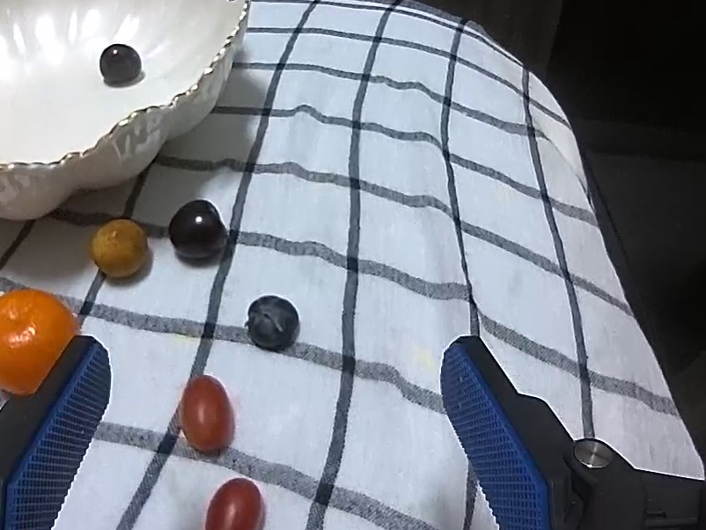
If the robot picked up the tangerine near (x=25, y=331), it would carry it to the checked cloth near (x=392, y=180) by moving it to the right in the frame.
The checked cloth near (x=392, y=180), when compared with the blueberry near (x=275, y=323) in the photo, sits on the right.
Which way the checked cloth near (x=392, y=180) moves to reach the dark cherry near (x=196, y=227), left or right in the image: left.
Pushing the checked cloth near (x=392, y=180) to the tangerine moves it, in depth from the camera, closer
The way the dark cherry must go, vertically in the frame, to land at the tangerine is down.
Sliding the blueberry over to the checked cloth near (x=392, y=180) would move it in the image in this vertical direction: up.
